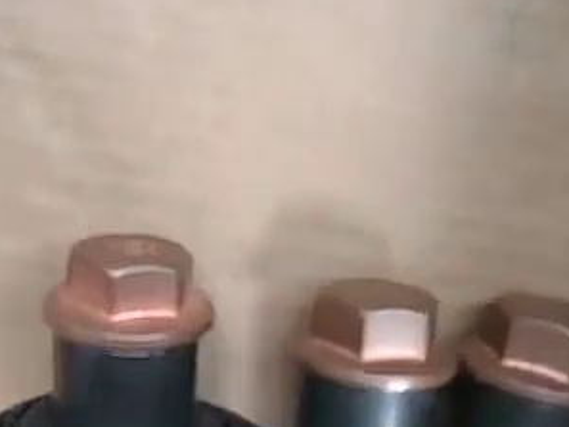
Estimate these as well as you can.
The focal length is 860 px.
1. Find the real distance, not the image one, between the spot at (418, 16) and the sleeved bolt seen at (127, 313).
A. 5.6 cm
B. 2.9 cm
A
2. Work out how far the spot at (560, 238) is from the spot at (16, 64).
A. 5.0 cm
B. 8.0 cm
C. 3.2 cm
B
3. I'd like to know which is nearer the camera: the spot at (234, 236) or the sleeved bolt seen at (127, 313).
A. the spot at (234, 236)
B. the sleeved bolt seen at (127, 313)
B
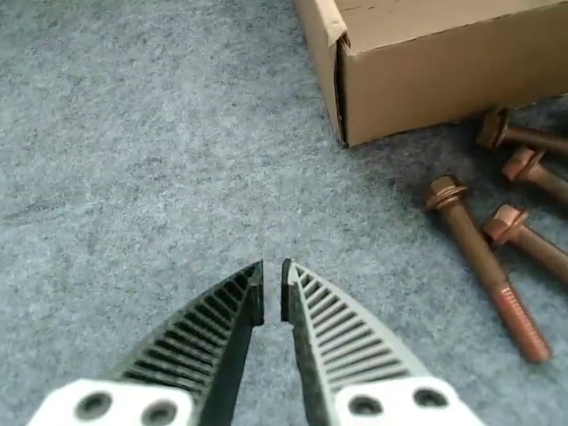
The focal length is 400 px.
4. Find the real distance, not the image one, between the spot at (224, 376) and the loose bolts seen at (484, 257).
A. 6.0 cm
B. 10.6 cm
B
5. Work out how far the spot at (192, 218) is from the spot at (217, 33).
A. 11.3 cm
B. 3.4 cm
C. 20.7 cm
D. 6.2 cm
A
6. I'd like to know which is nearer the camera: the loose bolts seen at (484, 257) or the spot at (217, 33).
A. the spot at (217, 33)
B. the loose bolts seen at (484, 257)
B
